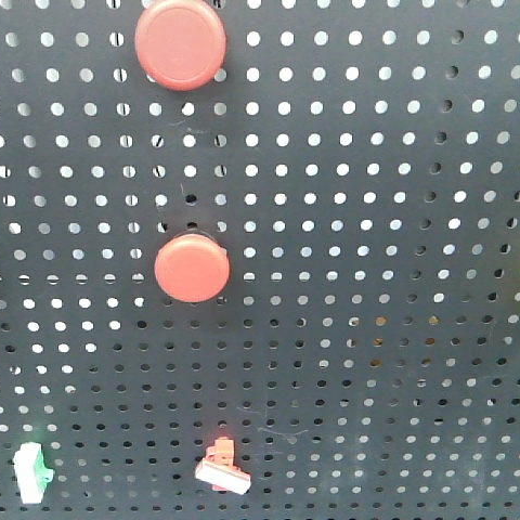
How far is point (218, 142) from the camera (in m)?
0.271
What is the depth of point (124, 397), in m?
0.339
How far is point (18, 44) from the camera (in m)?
0.248
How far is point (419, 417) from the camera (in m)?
0.353
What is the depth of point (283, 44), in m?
0.250
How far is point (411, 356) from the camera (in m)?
0.332
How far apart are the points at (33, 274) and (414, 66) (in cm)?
22.7
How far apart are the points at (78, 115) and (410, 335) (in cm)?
22.8
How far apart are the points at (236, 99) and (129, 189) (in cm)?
7.2
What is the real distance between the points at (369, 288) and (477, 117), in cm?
10.6
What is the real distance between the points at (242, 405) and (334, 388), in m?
0.060
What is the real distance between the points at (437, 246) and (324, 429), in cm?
14.5
